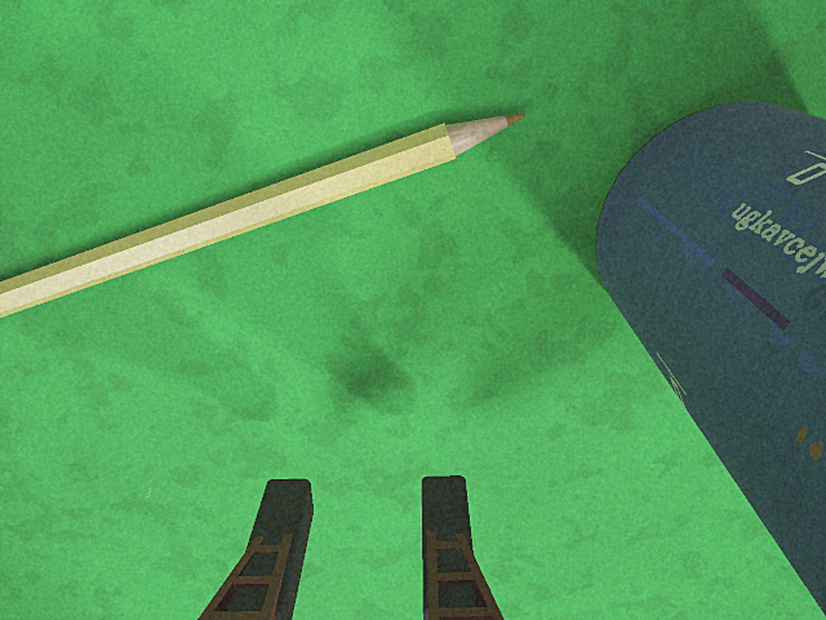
Q: how much sideways and how much vertical for the gripper to target the pencil
Answer in mm.
A: The offset is 23 millimeters left and 61 millimeters up.
Q: Distance from the end of the fingers to the surface at [17, 202], please. Answer in mm.
A: approx 99 millimeters
Q: closer to the fingers: the surface at [263, 291] or the surface at [670, 526]
A: The surface at [263, 291] — that one's closer.
Q: The pencil — how far ahead of the fingertips along the approach axis? Answer in mm.
A: I'd say 14 millimeters.
